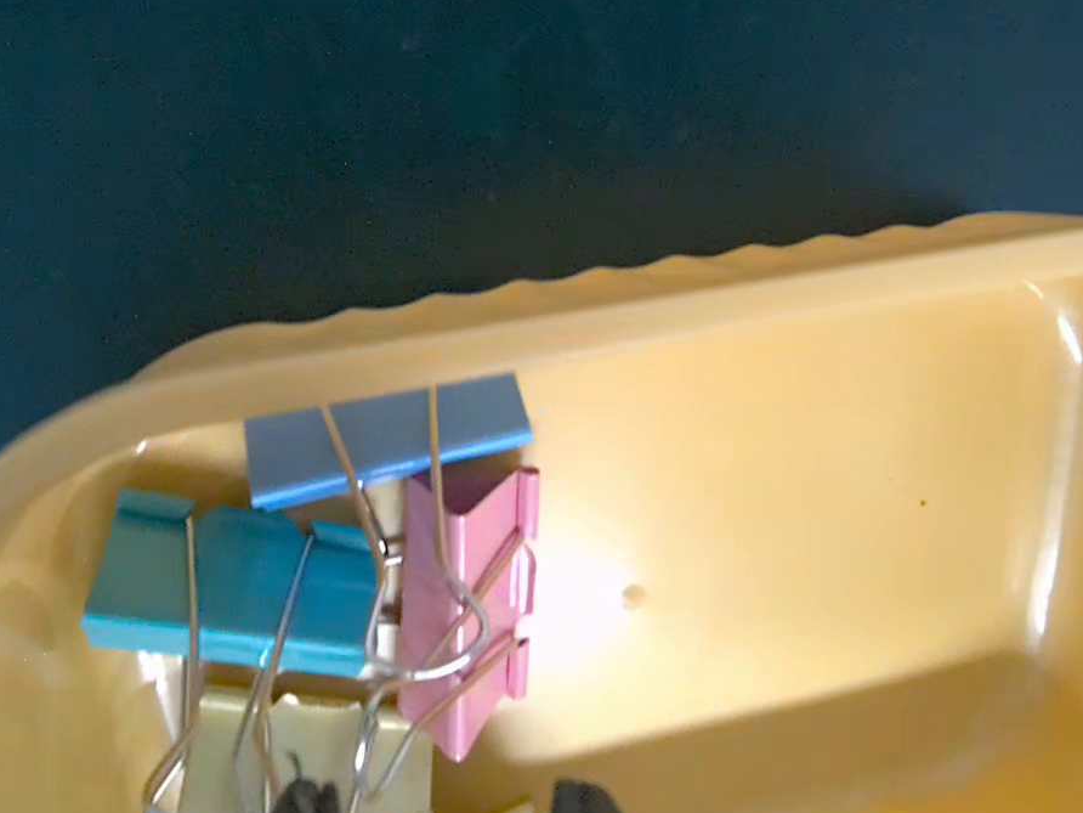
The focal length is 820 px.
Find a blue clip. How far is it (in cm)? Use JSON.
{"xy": [247, 547], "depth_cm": 15.1}
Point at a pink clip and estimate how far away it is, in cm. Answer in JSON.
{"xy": [498, 501], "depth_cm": 15.5}
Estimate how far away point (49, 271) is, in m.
0.144
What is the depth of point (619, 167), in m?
0.156
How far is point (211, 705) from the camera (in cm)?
16.2
